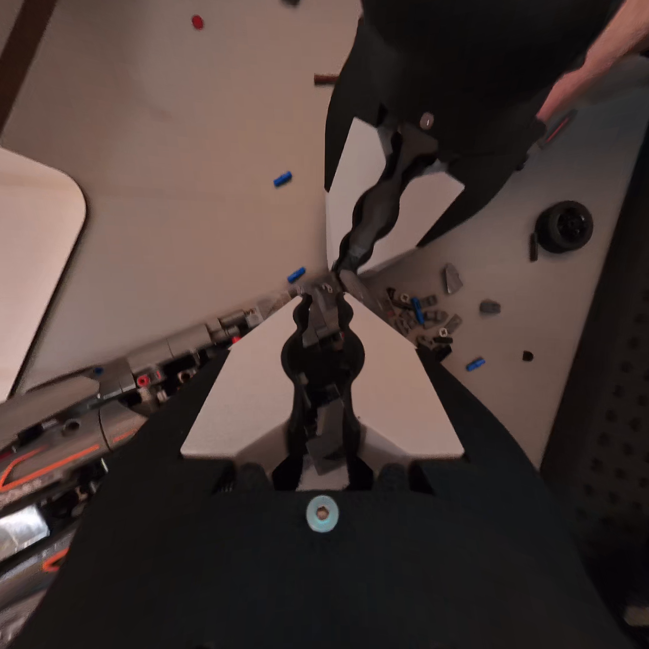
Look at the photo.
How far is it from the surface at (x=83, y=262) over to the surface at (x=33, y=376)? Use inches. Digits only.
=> 4
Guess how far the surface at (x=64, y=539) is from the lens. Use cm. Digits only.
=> 13
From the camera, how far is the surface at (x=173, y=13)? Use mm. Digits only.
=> 214
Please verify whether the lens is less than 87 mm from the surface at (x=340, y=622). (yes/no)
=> yes
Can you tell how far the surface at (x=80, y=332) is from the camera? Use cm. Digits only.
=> 21
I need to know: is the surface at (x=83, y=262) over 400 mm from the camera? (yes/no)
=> no
